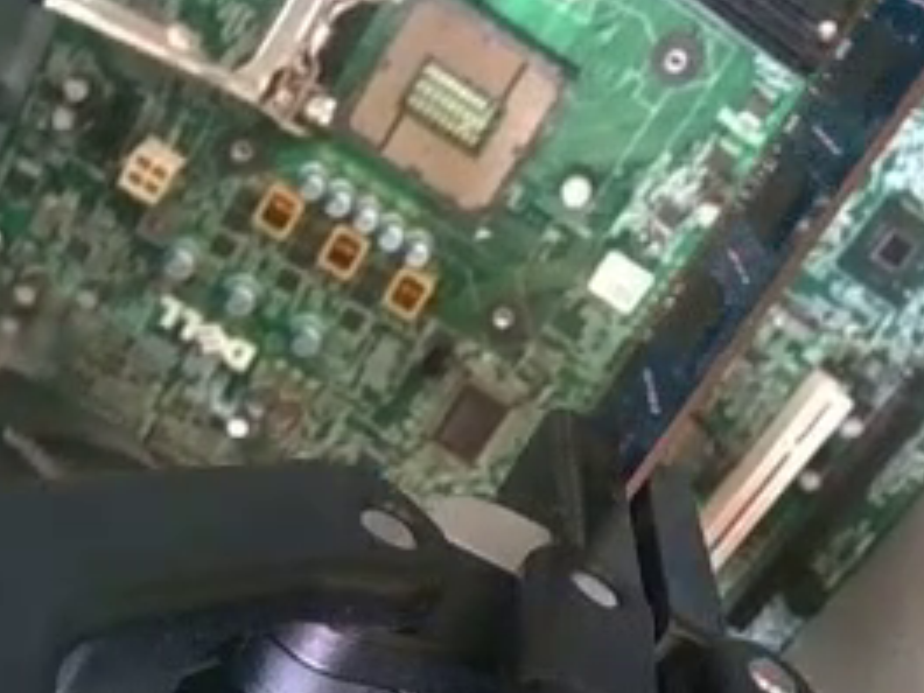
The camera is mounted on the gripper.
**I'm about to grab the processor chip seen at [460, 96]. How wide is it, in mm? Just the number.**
40

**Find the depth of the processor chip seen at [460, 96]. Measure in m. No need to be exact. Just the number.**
0.33

